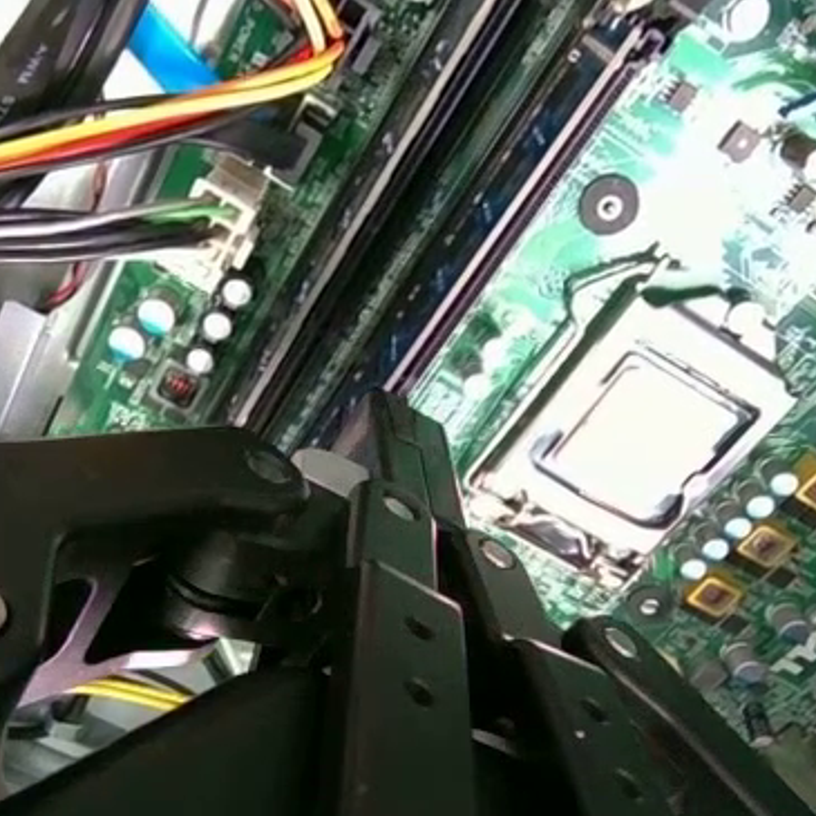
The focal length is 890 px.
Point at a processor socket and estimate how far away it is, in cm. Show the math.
Pixel: (651, 408)
Endpoints: (522, 535), (753, 304)
Size in the image = sqrt((753 - 522)**2 + (535 - 304)**2) = 327 px
Physical size ~ 7.3 cm
Distance = focal length * physical size / size in the image = 890 * 7.3 / 327 = 19.9 cm
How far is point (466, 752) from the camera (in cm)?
7.8
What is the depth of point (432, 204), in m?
0.18
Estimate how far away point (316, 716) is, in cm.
8.3
